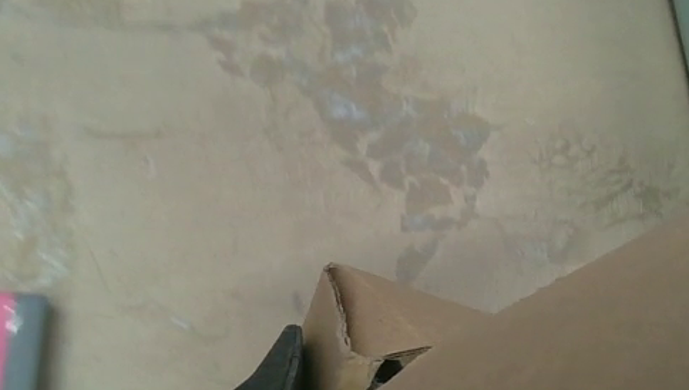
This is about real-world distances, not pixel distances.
[INFO] pixel column 338, row 134 to pixel column 490, row 155 dist: 92 mm
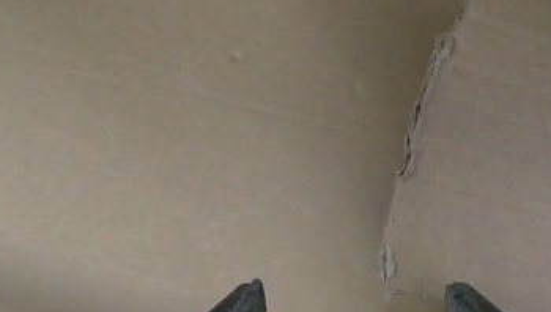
[INFO] pixel column 277, row 155 to pixel column 337, row 152 dist: 21 mm
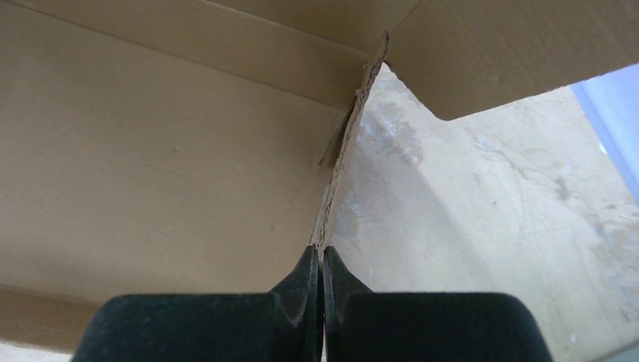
[INFO] pixel column 493, row 265 to pixel column 80, row 291 dist: 315 mm
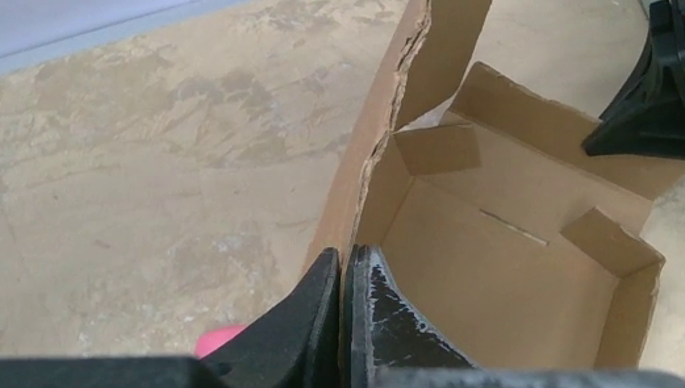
[INFO] pixel column 299, row 371 to pixel column 475, row 200 dist: 393 mm
